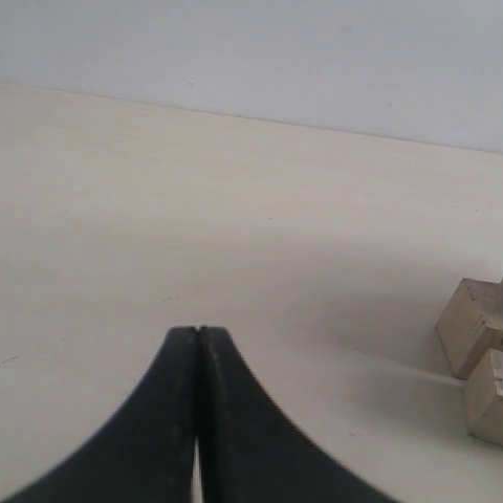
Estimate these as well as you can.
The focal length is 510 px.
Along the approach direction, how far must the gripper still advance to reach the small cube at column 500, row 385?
approx. 14.9 centimeters
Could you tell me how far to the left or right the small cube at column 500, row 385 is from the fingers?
17.3 centimeters to the right
